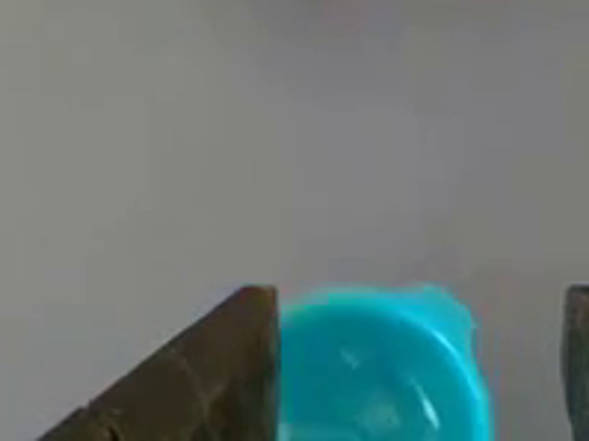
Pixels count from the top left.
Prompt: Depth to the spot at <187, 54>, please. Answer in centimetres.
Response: ~31.5 centimetres.

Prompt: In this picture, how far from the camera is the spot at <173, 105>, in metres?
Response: ~0.311 metres.

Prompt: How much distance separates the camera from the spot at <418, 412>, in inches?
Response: ~10.5 inches.

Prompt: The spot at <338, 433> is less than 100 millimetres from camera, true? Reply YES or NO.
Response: NO.

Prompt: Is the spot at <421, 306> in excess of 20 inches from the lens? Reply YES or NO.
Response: NO.

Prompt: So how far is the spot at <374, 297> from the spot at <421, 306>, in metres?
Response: ~0.013 metres.

